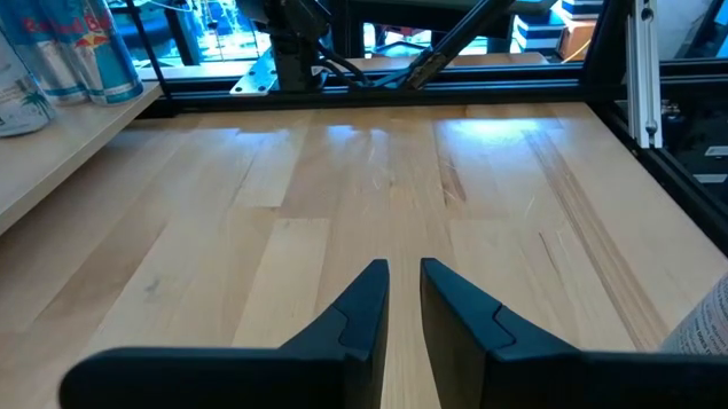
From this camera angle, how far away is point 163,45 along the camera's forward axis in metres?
2.151

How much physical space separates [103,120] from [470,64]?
0.455 meters

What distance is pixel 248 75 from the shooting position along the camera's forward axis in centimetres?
50.6

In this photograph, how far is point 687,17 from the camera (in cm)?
236.2

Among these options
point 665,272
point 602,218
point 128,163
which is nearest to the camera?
point 665,272

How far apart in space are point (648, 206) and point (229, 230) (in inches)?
13.27

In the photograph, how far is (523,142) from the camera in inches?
14.81

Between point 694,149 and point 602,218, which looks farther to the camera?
point 694,149

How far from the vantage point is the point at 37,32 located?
36.1 centimetres

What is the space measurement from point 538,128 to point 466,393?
0.388 meters

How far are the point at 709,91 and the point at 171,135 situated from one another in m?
0.612

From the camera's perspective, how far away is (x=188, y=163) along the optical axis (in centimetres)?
38.3

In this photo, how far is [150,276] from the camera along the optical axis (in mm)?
267

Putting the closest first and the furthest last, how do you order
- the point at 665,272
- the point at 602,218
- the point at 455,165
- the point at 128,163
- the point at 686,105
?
1. the point at 665,272
2. the point at 602,218
3. the point at 455,165
4. the point at 128,163
5. the point at 686,105

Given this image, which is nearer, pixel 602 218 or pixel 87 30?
pixel 602 218

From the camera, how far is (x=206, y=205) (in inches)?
12.88

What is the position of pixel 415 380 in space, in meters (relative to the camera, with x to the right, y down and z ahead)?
(0.028, 0.096, 0.199)

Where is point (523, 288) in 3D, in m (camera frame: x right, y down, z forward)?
(0.104, 0.055, 0.241)

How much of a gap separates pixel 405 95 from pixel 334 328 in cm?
41.5

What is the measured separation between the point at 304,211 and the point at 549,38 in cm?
296.0

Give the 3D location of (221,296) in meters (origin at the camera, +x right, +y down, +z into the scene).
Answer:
(-0.096, 0.062, 0.250)

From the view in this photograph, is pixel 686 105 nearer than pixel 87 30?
No

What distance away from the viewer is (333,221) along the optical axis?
0.301m
